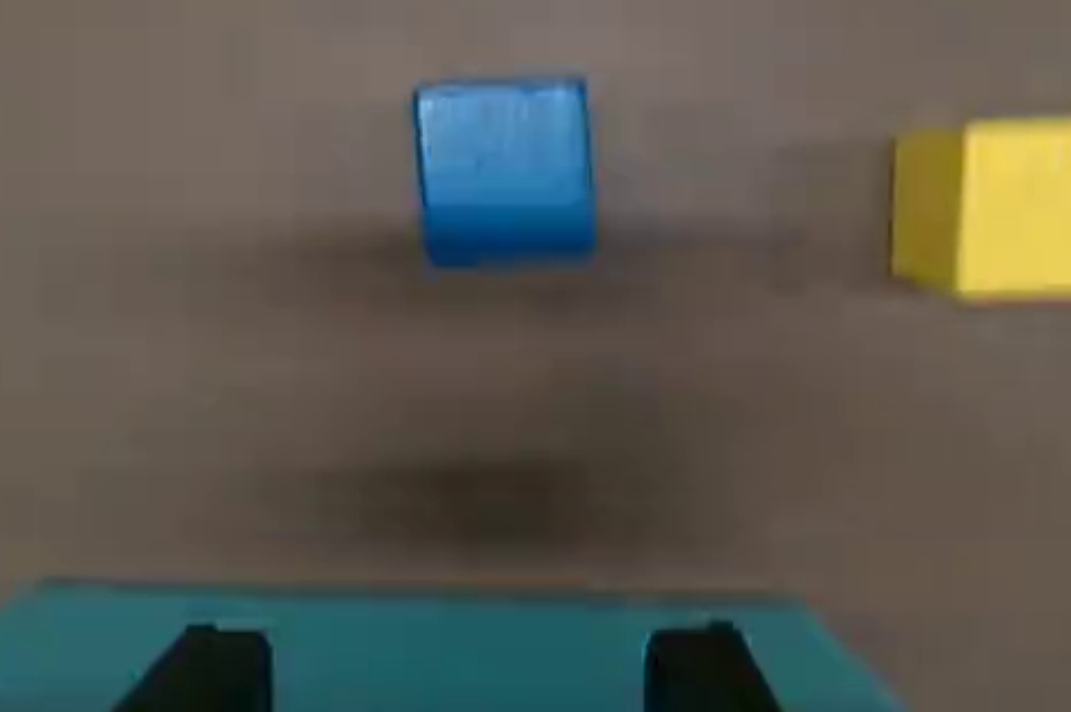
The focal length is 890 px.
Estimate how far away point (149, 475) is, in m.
0.317
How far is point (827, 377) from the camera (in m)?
0.314
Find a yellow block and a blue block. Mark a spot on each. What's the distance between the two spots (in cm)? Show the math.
Yellow block: pixel (1012, 206), depth ≈ 25.4 cm
Blue block: pixel (503, 167), depth ≈ 24.9 cm
Offset across the image ≈ 14.7 cm
Depth offset = 25.4 − 24.9 = 0.5 cm
Distance = √(offset across the image² + depth offset²) = √(14.7² + 0.5²) = 14.7 cm
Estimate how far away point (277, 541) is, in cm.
32.3
